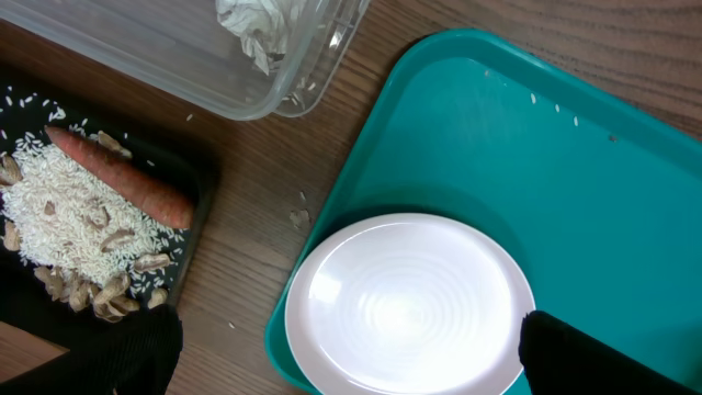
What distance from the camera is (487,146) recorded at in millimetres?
248

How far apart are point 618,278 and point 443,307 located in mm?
131

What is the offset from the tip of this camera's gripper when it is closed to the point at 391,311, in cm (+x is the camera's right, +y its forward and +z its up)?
(3.2, 19.4, -5.7)

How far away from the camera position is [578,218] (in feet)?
0.841

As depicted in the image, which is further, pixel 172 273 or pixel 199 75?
pixel 172 273

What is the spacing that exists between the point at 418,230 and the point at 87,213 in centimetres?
26.3

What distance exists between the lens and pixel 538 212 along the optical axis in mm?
258

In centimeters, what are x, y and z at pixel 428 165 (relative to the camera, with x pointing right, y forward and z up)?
(5.4, 25.6, 2.4)

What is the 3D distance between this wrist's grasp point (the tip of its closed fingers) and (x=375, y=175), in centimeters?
17.5

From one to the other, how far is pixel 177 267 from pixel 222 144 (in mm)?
110

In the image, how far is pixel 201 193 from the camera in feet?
0.835

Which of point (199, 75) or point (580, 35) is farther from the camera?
point (199, 75)

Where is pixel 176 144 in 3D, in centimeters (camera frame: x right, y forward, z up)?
(-13.5, 27.0, 4.2)

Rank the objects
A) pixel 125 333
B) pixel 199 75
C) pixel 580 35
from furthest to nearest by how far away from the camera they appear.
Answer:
pixel 199 75 → pixel 580 35 → pixel 125 333

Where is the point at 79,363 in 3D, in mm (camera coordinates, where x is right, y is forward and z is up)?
(-48, 62, -29)

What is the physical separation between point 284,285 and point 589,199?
0.788 ft

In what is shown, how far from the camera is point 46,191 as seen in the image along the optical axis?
11.15 inches

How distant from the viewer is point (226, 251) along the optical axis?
292 mm

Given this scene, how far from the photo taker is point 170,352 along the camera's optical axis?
0.298ft

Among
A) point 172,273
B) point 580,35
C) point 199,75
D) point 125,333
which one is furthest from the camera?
point 172,273

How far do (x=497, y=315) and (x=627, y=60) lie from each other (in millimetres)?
199

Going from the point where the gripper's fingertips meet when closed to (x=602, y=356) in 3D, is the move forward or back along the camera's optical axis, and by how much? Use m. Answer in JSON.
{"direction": "back", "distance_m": 0.027}

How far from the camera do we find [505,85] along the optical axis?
237 millimetres

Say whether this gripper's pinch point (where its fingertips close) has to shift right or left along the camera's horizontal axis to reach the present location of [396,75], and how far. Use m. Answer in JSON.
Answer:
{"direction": "right", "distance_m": 0.029}

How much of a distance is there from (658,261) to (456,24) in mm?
226

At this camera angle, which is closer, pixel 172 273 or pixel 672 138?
pixel 672 138

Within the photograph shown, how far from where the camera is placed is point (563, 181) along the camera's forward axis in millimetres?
250
